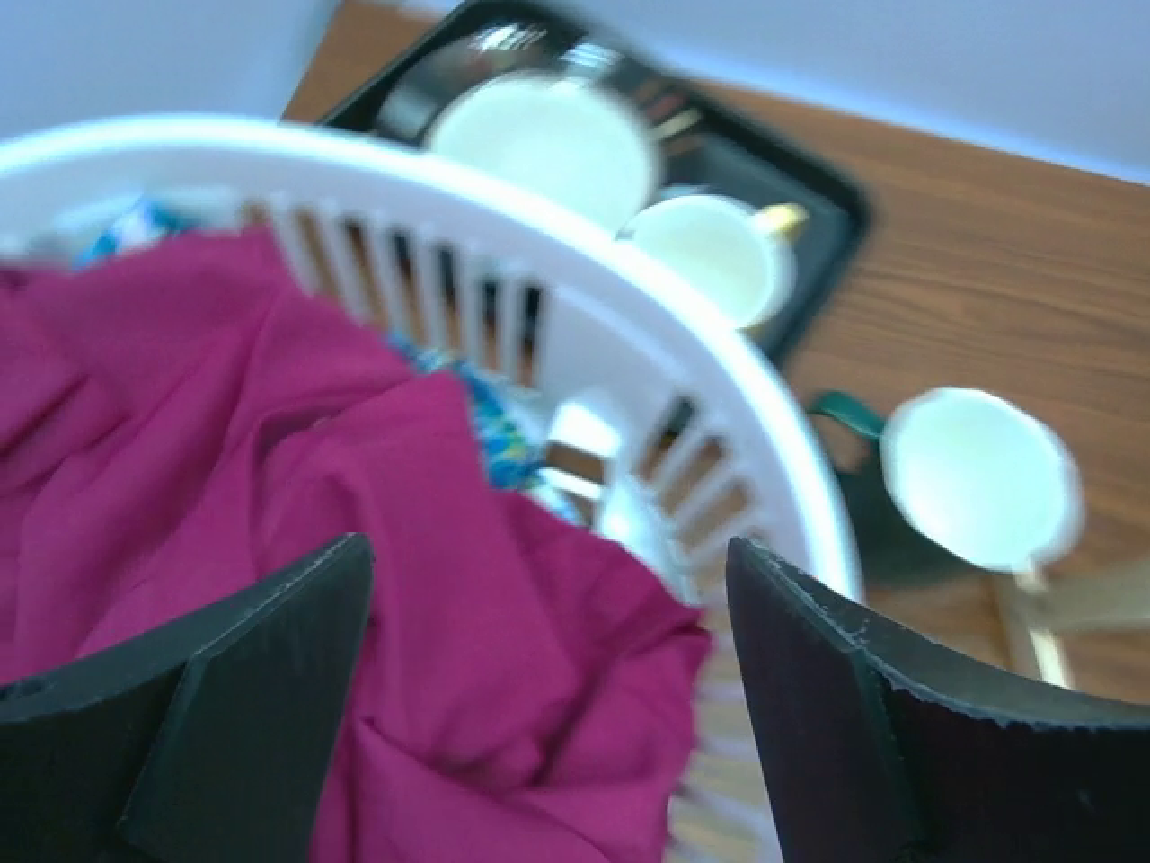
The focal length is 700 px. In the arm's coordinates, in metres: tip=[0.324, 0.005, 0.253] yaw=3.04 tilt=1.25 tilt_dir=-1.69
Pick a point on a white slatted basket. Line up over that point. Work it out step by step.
White slatted basket: pixel (428, 250)
Spot straight below the gripper: (536, 635)
Gap right in the image ≈ -0.053 m
Gap up in the image ≈ 0.166 m
Image right, in the arm's axes = (cos(yaw), sin(yaw)) = (cos(3.04), sin(3.04)) = (-0.995, 0.101)
Image up, in the arm's axes = (-sin(yaw), cos(yaw)) = (-0.101, -0.995)
Move = gap right · image right + gap up · image up = -0.053 · (-0.995, 0.101) + 0.166 · (-0.101, -0.995) = (0.036, -0.171) m
New position = tip + move = (0.324, 0.005) + (0.036, -0.171) = (0.360, -0.166) m
Distance to move = √(0.036² + (-0.171)²) = 0.175 m
Lined up before the move (within 0.02 m)? 0.175 ≥ 0.02, so no
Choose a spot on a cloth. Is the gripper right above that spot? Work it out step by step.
Cloth: pixel (205, 423)
Spot straight below the gripper: (536, 635)
Gap right in the image ≈ -0.140 m
Gap up in the image ≈ 0.084 m
Image right, in the arm's axes = (cos(yaw), sin(yaw)) = (cos(3.04), sin(3.04)) = (-0.995, 0.101)
Image up, in the arm's axes = (-sin(yaw), cos(yaw)) = (-0.101, -0.995)
Move = gap right · image right + gap up · image up = -0.140 · (-0.995, 0.101) + 0.084 · (-0.101, -0.995) = (0.131, -0.098) m
New position = tip + move = (0.324, 0.005) + (0.131, -0.098) = (0.455, -0.093) m
Distance to move = √(0.131² + (-0.098)²) = 0.164 m
Lined up (within 0.02 m)? 0.164 ≥ 0.02, so no
